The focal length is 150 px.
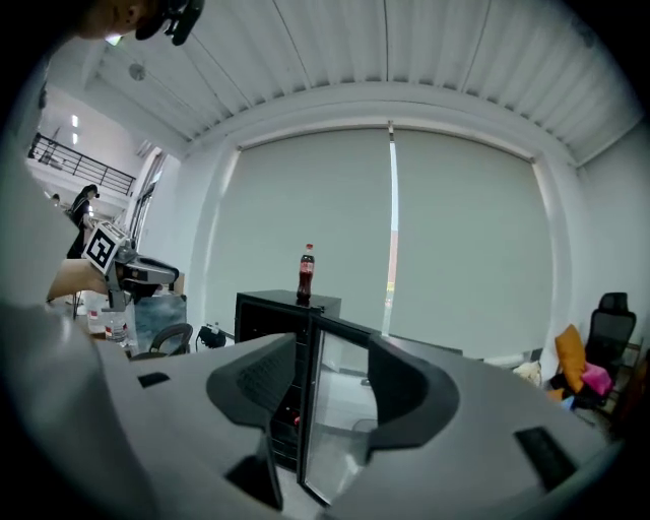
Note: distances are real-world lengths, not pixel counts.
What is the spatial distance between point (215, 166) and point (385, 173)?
5.668 feet

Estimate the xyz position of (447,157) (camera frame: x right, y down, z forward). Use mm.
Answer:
(1002, -872, 966)

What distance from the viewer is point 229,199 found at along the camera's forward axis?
1.417 m

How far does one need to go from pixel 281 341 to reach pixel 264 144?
2.031m

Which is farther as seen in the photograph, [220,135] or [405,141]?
[220,135]

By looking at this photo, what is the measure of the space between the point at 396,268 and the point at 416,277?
0.154 meters

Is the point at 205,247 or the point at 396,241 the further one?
the point at 205,247

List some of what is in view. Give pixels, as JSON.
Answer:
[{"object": "door", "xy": [340, 407]}]

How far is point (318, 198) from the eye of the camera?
3.893ft

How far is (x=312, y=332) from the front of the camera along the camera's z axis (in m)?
0.435

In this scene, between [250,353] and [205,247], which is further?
[205,247]

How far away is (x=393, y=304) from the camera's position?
0.972 meters

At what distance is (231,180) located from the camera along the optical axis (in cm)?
145.6

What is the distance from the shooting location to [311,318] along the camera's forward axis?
1.439 feet

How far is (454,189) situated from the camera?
935 millimetres

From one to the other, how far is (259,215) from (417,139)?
62.66 inches

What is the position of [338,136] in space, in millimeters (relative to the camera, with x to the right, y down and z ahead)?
(88, -1174, 1222)

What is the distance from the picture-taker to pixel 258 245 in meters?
1.262
